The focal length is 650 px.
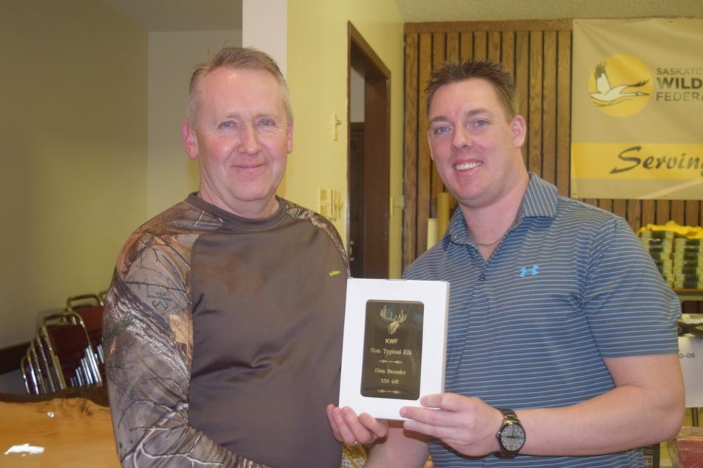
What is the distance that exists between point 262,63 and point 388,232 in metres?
4.40

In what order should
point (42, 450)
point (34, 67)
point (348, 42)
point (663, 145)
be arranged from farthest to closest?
point (663, 145) > point (34, 67) > point (348, 42) > point (42, 450)

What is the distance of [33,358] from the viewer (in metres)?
4.55

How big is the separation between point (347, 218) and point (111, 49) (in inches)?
137

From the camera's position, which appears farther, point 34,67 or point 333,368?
point 34,67

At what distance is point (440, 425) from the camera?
1244 mm

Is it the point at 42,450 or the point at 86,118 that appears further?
the point at 86,118

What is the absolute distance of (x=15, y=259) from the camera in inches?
188

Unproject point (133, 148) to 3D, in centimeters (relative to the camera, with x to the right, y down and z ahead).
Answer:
(-217, -85, 649)

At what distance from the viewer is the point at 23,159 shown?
4.85 meters

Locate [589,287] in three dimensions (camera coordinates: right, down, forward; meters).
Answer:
(0.51, 0.11, 1.39)

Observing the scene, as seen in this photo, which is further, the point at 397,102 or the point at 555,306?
the point at 397,102

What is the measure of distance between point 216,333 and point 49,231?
4306 mm

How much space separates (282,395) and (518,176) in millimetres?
782

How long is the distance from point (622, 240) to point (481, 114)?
460mm

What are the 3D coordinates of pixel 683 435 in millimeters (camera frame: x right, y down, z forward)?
(1152, 700, 2264)

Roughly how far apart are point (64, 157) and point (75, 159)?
5.9 inches

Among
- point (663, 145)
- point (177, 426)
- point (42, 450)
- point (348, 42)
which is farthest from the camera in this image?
point (663, 145)

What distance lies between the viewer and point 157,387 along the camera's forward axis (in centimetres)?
129

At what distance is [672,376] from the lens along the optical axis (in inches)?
51.4

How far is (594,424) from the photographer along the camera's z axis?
128 cm

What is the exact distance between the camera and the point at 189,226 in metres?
1.48

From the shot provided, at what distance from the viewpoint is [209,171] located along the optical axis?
156 centimetres
